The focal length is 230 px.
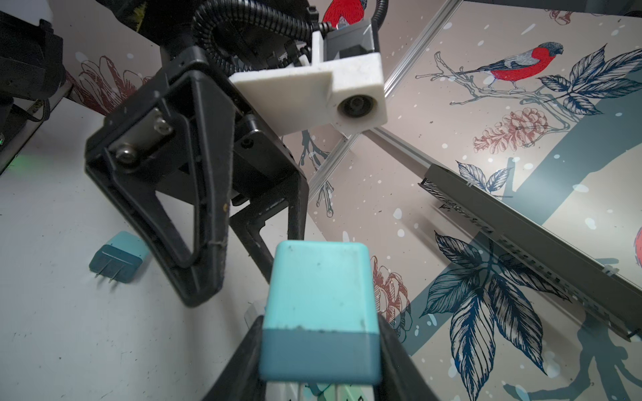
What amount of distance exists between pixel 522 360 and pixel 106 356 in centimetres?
71.1

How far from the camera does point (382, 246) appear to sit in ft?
2.434

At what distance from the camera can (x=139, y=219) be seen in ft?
0.304

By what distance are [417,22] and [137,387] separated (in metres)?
1.112

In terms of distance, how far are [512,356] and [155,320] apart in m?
0.678

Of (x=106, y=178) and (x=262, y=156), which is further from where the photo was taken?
(x=262, y=156)

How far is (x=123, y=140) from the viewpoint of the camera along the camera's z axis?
0.096 meters

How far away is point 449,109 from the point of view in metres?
0.747

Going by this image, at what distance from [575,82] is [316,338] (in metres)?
0.877

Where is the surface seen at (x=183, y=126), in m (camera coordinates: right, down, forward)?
(-0.055, -0.027, 0.090)

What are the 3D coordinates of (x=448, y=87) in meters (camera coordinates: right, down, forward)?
(0.438, -0.349, 0.768)

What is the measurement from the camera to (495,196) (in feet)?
1.968

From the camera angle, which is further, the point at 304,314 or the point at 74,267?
the point at 74,267

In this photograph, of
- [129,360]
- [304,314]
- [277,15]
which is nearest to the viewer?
[304,314]

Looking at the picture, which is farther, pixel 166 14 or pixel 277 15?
pixel 166 14

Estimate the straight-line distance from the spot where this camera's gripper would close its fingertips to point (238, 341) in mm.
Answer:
261

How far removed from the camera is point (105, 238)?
0.281 m

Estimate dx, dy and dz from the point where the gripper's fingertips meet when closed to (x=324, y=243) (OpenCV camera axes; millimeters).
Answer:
(3, -32, 2)

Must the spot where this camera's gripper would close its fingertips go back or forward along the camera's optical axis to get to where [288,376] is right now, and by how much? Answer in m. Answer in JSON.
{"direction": "back", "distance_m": 0.024}

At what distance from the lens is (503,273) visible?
21.42 inches

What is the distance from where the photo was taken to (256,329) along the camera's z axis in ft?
0.270

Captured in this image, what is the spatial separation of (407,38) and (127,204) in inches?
39.75

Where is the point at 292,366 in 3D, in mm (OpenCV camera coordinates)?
(-9, 50, 71)

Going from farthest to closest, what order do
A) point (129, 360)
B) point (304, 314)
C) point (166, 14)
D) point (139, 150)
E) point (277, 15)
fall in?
point (129, 360), point (166, 14), point (277, 15), point (139, 150), point (304, 314)

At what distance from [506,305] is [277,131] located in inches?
25.68

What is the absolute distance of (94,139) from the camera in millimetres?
99

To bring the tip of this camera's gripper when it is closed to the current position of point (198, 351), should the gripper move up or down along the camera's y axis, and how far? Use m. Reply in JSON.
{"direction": "down", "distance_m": 0.113}
